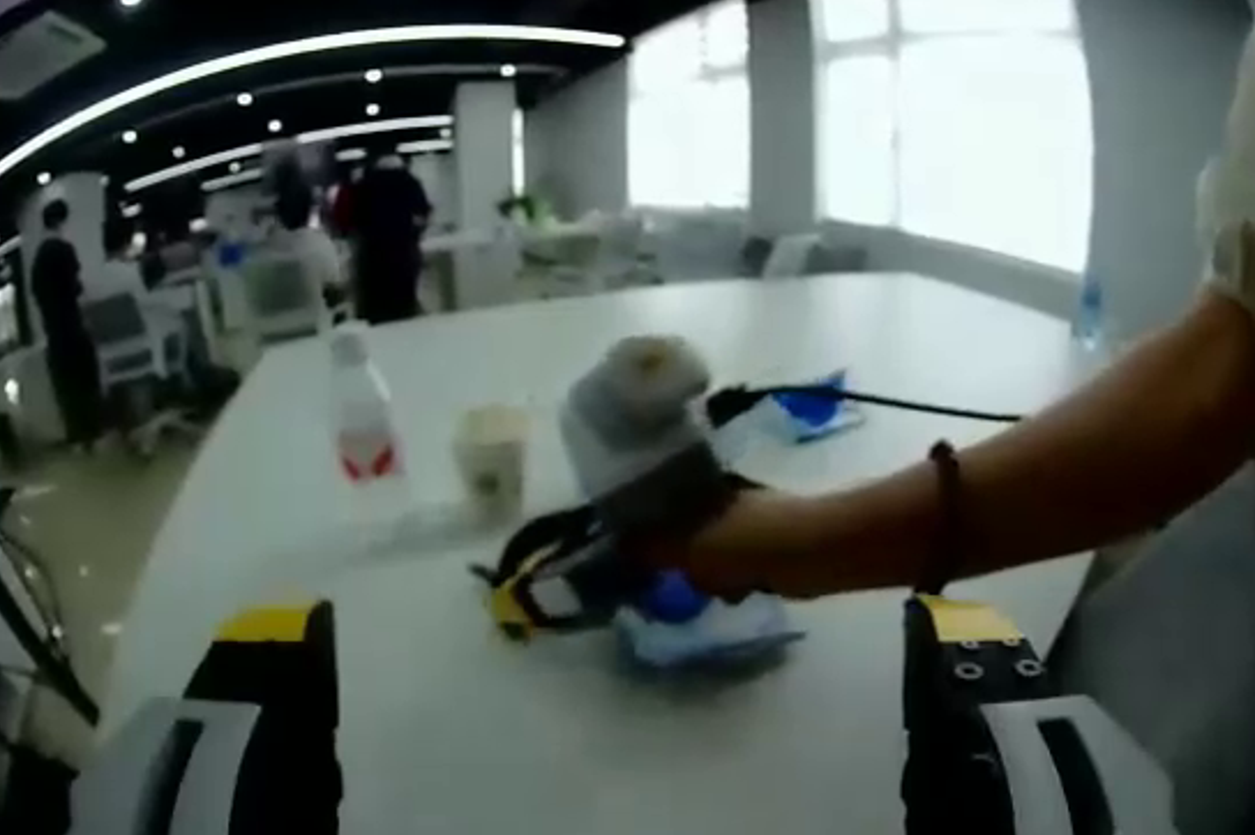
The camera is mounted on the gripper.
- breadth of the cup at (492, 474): 2.1 inches
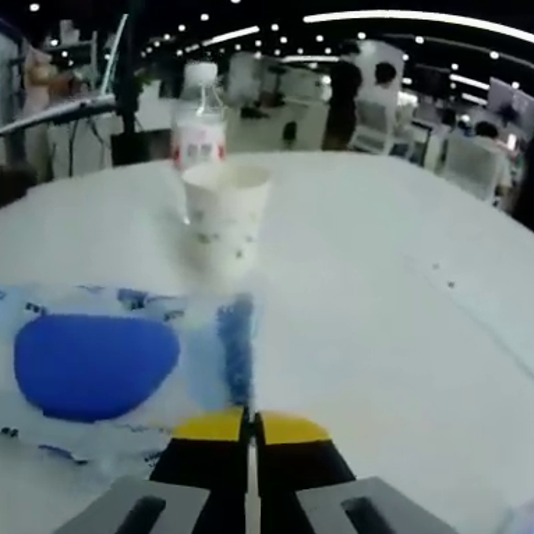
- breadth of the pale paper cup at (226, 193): 2.3 inches
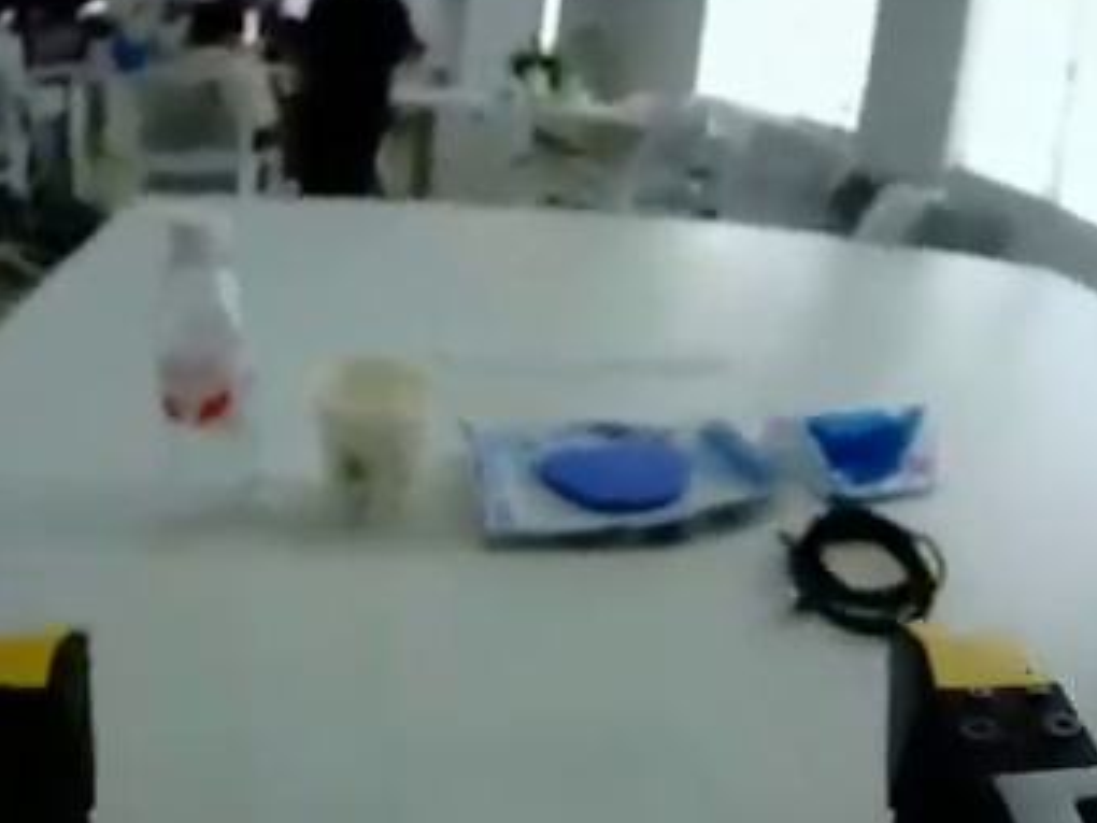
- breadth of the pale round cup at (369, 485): 2.2 inches
